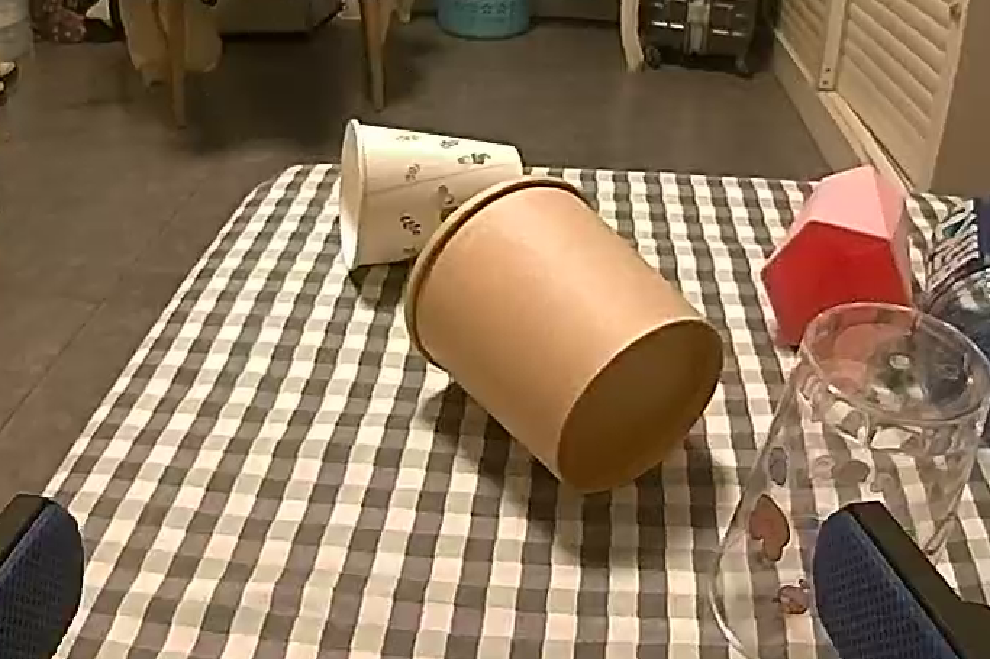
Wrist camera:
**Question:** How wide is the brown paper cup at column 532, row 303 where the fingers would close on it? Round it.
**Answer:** 0.07 m

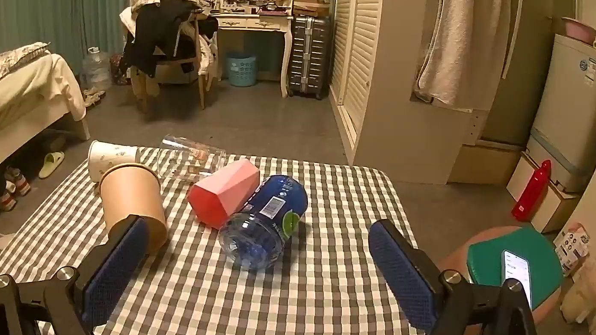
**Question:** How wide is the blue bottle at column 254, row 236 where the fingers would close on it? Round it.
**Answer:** 0.06 m

